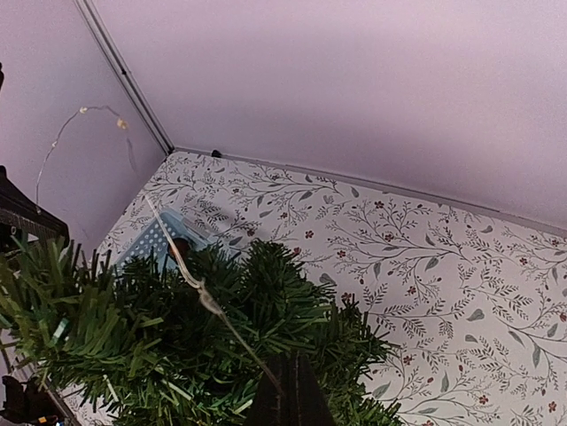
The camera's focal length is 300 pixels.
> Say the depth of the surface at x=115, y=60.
That's 25 inches.
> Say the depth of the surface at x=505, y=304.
That's 15 inches.
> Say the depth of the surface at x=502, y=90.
That's 13 inches.
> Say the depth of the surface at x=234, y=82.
That's 22 inches.
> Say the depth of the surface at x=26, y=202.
That's 5 inches.
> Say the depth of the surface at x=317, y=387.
That's 3 inches.
